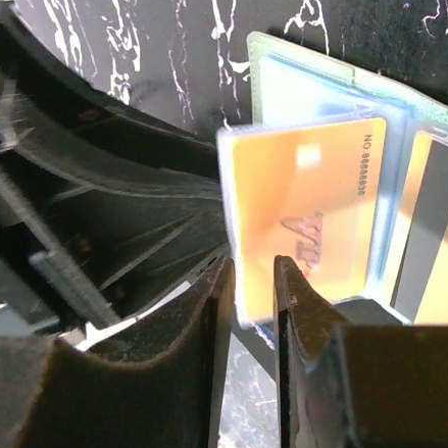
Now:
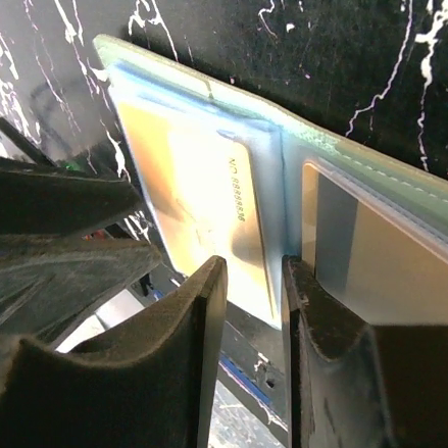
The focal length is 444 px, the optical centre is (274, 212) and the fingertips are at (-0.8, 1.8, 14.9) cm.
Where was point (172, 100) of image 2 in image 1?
[317, 84]
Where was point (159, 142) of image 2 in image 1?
[293, 121]
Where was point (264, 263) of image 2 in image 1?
[371, 230]
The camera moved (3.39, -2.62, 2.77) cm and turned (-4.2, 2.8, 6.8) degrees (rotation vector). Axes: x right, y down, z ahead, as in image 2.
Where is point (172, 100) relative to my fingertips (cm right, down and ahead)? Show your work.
Match in image 1: (317, 84)
Lens distortion: small
Without the rotation = (317, 84) rotated by (4.2, -2.8, -6.8) degrees = (278, 45)
Disparity in x = 278 − 172 = 106 px
Pixels from centre = 278 − 274 = 4 px
Depth = (focal length × move right − pixels from centre × move ahead) / disparity = (444 × 3.39 − 4 × 2.77) / 106 = (1505.16 − 11.08) / 106 = 1494.08 / 106 = 14.1 cm
Right of the camera = (x − centre x) × depth / focal length = (172 − 274) × 14.1 / 444 = -3.2 cm
Down from the camera = (y − centre y) × depth / focal length = (100 − 212) × 14.1 / 444 = -3.6 cm
From the fingertips = (right, down, depth) − fingertips = (-3.2, -3.6, 14.1) − (-0.8, 1.8, 14.9) = (-2.4, -5.4, -0.8) cm
Between the fingers? no
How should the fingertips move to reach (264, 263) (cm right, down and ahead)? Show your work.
Match in image 1: (371, 230)
Lens distortion: small
Without the rotation = (371, 230) rotated by (4.2, -2.8, -6.8) degrees = (348, 187)
Disparity in x = 348 − 264 = 84 px
Pixels from centre = 348 − 274 = 74 px
Depth = (focal length × move right − pixels from centre × move ahead) / disparity = (444 × 3.39 − 74 × 2.77) / 84 = (1505.16 − 204.98) / 84 = 1300.18 / 84 = 15.5 cm
Right of the camera = (x − centre x) × depth / focal length = (264 − 274) × 15.5 / 444 = -0.3 cm
Down from the camera = (y − centre y) × depth / focal length = (263 − 212) × 15.5 / 444 = 1.8 cm
From the fingertips = (right, down, depth) − fingertips = (-0.3, 1.8, 15.5) − (-0.8, 1.8, 14.9) = (0.5, 0.0, 0.6) cm
Between the fingers? yes
